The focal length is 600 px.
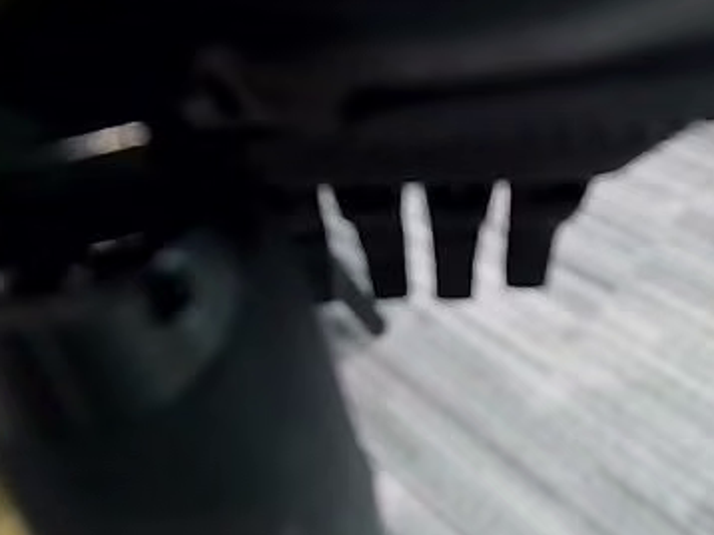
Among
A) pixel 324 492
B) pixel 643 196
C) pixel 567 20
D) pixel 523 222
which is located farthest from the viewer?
pixel 643 196

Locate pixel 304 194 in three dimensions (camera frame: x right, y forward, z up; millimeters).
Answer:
(-6, 75, 9)

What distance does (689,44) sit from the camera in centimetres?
5.3

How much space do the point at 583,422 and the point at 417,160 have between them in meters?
0.543

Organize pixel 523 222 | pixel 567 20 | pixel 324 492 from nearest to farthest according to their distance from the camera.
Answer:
pixel 567 20 → pixel 324 492 → pixel 523 222

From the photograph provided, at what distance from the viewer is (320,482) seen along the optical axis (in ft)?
0.253

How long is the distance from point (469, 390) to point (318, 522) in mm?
554

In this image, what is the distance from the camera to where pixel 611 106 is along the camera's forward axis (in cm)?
5.9

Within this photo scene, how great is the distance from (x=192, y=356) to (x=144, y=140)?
2.2 centimetres

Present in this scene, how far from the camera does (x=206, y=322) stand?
0.214 ft

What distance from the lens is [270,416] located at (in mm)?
71

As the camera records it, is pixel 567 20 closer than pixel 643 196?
Yes

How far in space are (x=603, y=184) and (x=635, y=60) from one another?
25.96 inches

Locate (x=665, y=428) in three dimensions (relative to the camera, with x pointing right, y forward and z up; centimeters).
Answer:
(27.8, 50.3, -14.5)

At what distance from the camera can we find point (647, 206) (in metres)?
0.621

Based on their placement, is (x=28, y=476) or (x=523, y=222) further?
(x=523, y=222)

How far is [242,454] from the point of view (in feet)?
0.229

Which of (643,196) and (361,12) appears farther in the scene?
(643,196)

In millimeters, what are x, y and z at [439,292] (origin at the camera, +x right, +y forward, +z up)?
(17, 122, -5)

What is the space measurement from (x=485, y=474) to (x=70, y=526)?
0.539 metres

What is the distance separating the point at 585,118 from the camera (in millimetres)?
60

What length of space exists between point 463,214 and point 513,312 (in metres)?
0.554

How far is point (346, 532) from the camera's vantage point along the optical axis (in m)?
0.082
